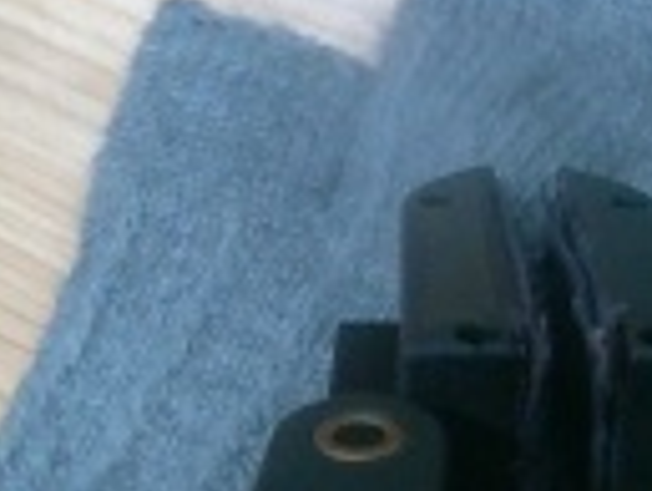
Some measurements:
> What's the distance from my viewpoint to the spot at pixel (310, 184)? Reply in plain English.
The camera is separated from the spot at pixel (310, 184) by 4.4 inches.
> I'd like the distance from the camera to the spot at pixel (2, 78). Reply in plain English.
The distance from the camera to the spot at pixel (2, 78) is 6.9 inches.
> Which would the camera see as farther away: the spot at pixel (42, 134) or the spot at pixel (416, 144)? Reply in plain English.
Of the spot at pixel (42, 134) and the spot at pixel (416, 144), the one with the larger depth is the spot at pixel (42, 134).
